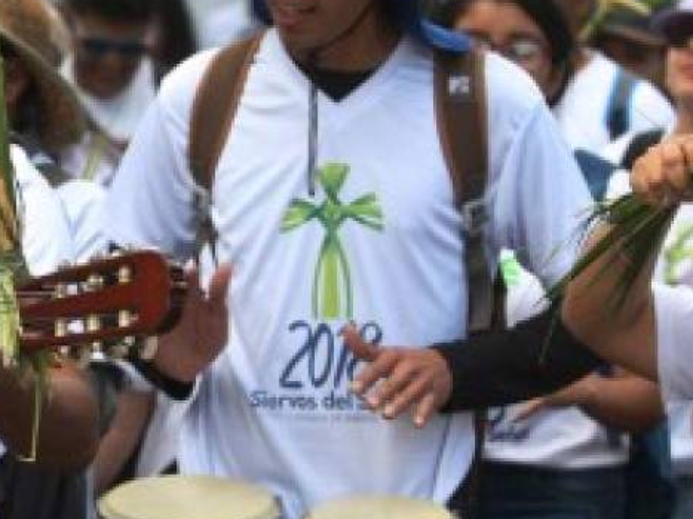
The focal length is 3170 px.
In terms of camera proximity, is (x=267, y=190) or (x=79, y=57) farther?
(x=79, y=57)

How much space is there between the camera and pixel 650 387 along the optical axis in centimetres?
636

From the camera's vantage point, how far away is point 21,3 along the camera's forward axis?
21.0 feet

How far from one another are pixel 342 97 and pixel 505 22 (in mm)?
1859

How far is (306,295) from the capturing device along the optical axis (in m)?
5.42

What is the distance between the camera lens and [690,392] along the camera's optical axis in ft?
16.4

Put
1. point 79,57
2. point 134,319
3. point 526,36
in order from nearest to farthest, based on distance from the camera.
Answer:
point 134,319, point 526,36, point 79,57

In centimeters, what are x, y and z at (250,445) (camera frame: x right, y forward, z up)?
(-17, 546, -32)

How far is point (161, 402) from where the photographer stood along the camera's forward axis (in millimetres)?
6961

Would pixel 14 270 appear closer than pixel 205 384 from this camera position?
Yes

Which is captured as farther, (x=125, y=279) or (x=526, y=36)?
(x=526, y=36)

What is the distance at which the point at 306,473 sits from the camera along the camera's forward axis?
17.7 ft

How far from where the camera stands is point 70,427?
4.54 meters

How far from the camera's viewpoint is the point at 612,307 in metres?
4.86

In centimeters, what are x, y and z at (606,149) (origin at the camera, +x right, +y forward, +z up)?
(63, 776, 27)

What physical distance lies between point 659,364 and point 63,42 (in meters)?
2.17

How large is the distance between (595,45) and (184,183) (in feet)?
15.7

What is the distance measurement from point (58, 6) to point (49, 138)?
4210 millimetres

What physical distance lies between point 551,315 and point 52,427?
3.25ft

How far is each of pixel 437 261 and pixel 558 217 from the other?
0.23 metres

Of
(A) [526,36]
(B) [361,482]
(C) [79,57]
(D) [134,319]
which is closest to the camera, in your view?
(D) [134,319]

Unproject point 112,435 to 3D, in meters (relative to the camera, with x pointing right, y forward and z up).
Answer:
(-0.50, 6.73, -0.37)

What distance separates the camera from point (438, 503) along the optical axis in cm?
541
